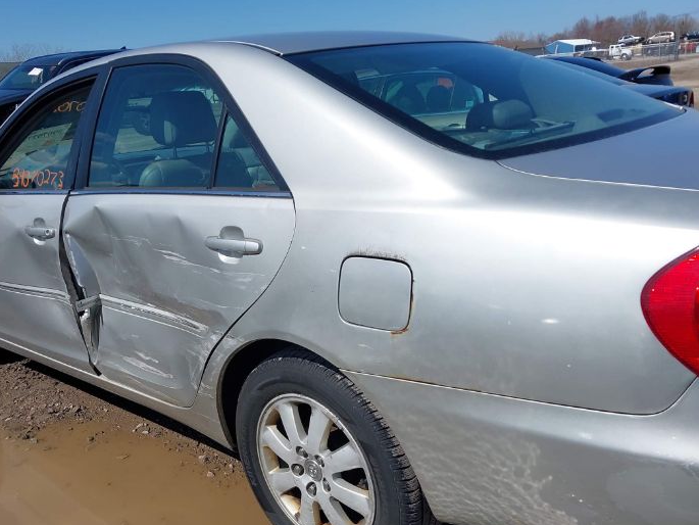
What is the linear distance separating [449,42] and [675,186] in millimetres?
1662

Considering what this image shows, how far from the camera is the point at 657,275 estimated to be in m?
1.63

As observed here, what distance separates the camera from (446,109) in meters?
2.47

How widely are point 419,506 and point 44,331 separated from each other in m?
2.08

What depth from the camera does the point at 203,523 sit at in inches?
110

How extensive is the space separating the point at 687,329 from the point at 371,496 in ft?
3.40

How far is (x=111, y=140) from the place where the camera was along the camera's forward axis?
3048mm

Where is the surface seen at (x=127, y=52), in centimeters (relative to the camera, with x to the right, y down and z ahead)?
(-93, -87, 310)

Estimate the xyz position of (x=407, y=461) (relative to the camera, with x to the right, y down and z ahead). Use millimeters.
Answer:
(162, 555, 2091)

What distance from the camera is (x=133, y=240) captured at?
8.93ft

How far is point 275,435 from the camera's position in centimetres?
243

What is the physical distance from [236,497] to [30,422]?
1.40 m

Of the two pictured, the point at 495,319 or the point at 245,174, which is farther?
the point at 245,174

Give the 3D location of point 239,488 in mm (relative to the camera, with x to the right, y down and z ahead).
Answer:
(-448, 918, 3019)

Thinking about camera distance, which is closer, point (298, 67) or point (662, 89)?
point (298, 67)

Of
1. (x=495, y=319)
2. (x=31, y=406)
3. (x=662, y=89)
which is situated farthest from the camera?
(x=662, y=89)

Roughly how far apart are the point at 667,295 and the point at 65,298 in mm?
2430

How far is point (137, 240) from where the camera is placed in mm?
2704

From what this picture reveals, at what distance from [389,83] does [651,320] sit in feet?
4.12

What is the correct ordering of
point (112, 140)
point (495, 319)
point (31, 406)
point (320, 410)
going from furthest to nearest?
point (31, 406) > point (112, 140) > point (320, 410) > point (495, 319)

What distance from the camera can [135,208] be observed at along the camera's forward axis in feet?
8.92

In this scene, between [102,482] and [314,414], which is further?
[102,482]

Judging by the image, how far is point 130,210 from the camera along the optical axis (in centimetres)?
274
